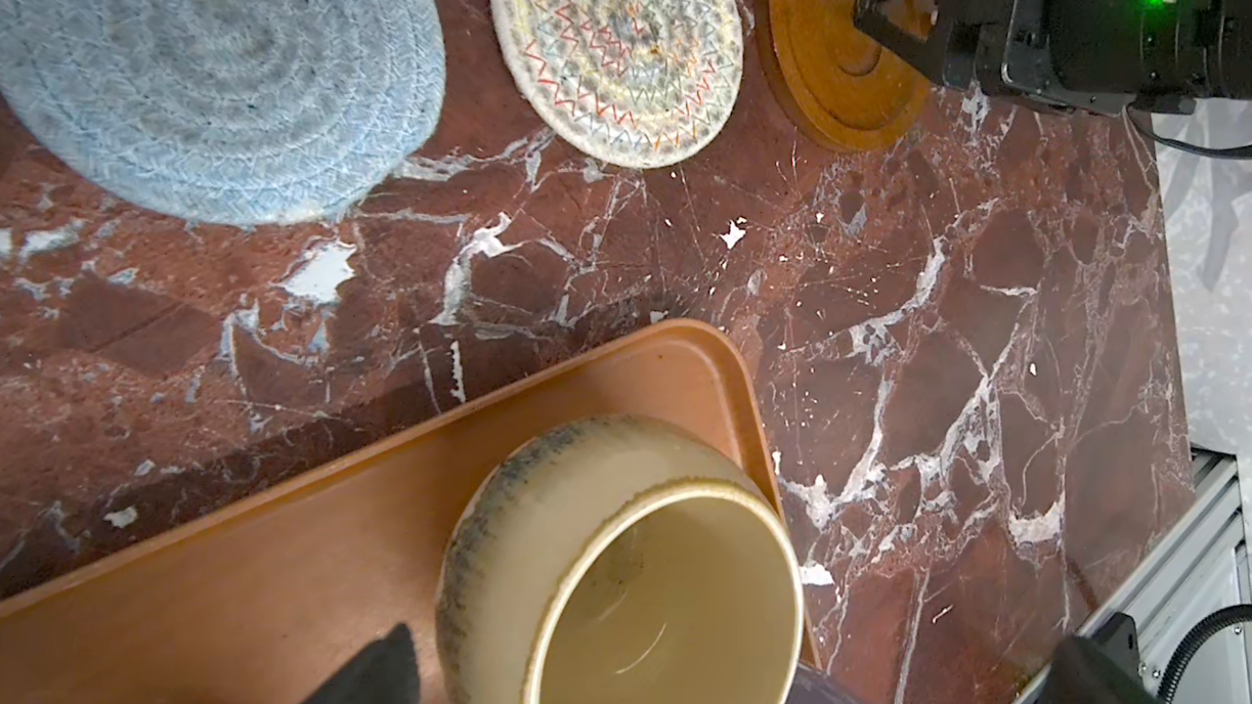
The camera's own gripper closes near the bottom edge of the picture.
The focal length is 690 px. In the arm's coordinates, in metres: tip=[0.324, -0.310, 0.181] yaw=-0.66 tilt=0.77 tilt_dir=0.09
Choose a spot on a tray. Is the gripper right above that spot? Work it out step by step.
Tray: pixel (67, 642)
Spot straight below the gripper: (430, 461)
Offset right in the picture ≈ -0.087 m
Offset up in the picture ≈ -0.032 m
Picture right, in the arm's axes = (cos(yaw), sin(yaw)) = (cos(-0.66), sin(-0.66)) = (0.790, -0.613)
Picture up, in the arm's axes = (-sin(yaw), cos(yaw)) = (0.613, 0.790)
Move = offset right × picture right + offset up × picture up = -0.087 × (0.790, -0.613) + (-0.032) × (0.613, 0.790) = (-0.088, 0.028) m
Goal = tip + move = (0.324, -0.310) + (-0.088, 0.028) = (0.236, -0.282) m
Length of the move = √((-0.088)² + 0.028²) = 0.092 m
Lined up (within 0.02 m)? 0.092 ≥ 0.02, so no
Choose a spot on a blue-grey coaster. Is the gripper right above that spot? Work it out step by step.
Blue-grey coaster: pixel (203, 11)
Spot straight below the gripper: (430, 461)
Offset right in the picture ≈ -0.062 m
Offset up in the picture ≈ 0.125 m
Picture right, in the arm's axes = (cos(yaw), sin(yaw)) = (cos(-0.66), sin(-0.66)) = (0.790, -0.613)
Picture up, in the arm's axes = (-sin(yaw), cos(yaw)) = (0.613, 0.790)
Move = offset right × picture right + offset up × picture up = -0.062 × (0.790, -0.613) + 0.125 × (0.613, 0.790) = (0.028, 0.137) m
Goal = tip + move = (0.324, -0.310) + (0.028, 0.137) = (0.352, -0.173) m
Length of the move = √(0.028² + 0.137²) = 0.140 m
Lined up (within 0.02 m)? 0.140 ≥ 0.02, so no
